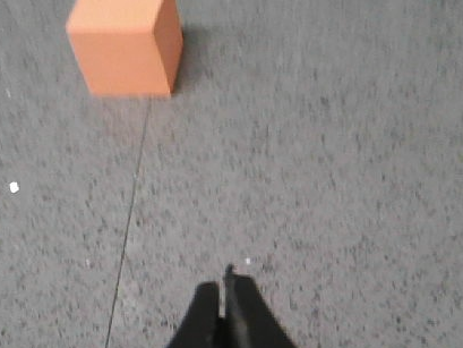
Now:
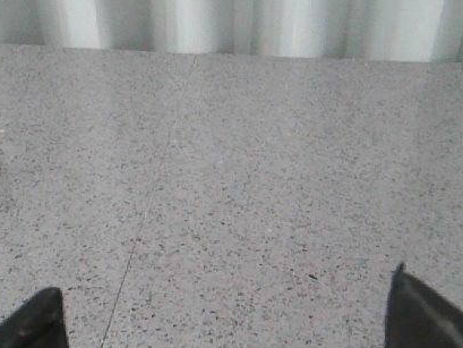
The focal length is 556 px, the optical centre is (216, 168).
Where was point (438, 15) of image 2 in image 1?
out of view
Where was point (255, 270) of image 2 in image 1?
[269, 99]
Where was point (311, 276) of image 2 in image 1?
[324, 98]
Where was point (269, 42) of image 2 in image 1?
out of view
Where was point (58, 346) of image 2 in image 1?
on the gripper
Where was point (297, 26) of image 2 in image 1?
out of view
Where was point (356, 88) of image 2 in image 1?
out of view
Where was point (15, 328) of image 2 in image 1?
on the gripper
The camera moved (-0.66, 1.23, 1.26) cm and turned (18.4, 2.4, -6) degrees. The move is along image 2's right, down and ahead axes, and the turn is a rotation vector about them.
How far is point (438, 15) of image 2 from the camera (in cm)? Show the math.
Match in image 1: out of view, so can't triangulate
Estimated depth ≈ 62.2 cm
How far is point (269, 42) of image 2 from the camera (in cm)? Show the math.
Match in image 1: out of view, so can't triangulate
Estimated depth ≈ 67.2 cm
